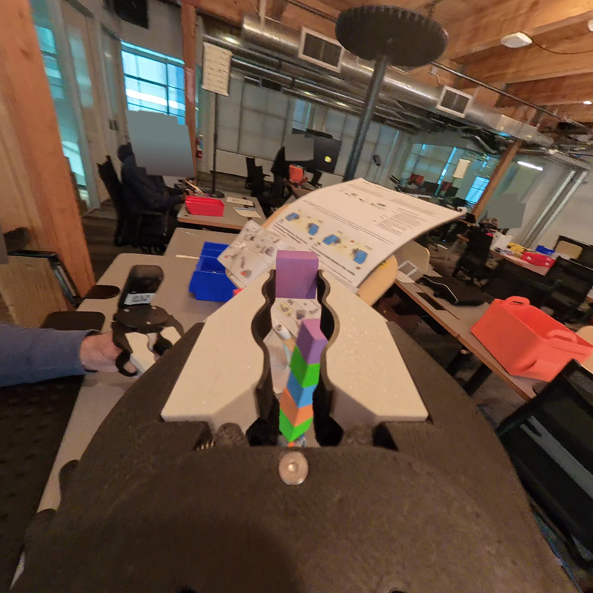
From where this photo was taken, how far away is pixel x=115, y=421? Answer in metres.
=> 0.06
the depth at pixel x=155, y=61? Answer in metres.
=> 4.97
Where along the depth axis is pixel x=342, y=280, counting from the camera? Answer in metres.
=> 0.43
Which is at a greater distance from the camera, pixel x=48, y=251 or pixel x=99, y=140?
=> pixel x=99, y=140
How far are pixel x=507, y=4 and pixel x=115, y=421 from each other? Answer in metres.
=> 5.21
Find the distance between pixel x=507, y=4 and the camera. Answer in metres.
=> 2.96
